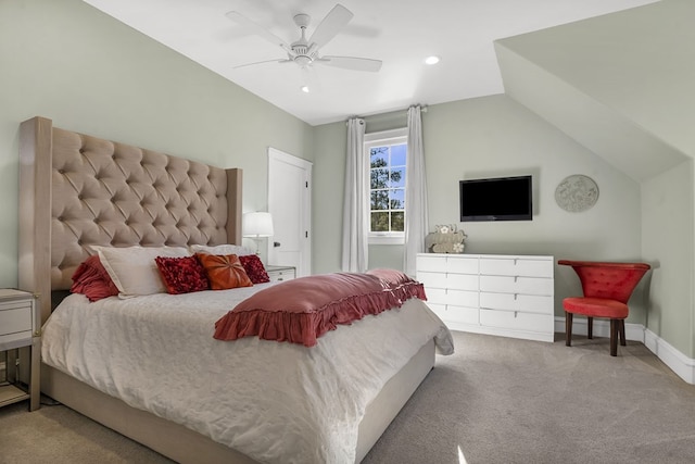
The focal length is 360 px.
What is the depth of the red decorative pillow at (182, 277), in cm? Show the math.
Endpoints: (159, 275), (206, 275)
Actual size ≈ 31.9 cm
Size in pixels = 206 − 159 = 47 px
Distance = focal length × actual size ÷ size in pixels = 360 × 31.9 ÷ 47 = 244.3 cm
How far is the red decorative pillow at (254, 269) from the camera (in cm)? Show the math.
Endpoints: (247, 255), (262, 283)
Actual size ≈ 28.0 cm
Size in pixels = √((262 − 247)² + (283 − 255)²) = 32 px
Distance = focal length × actual size ÷ size in pixels = 360 × 28.0 ÷ 32 = 315.0 cm
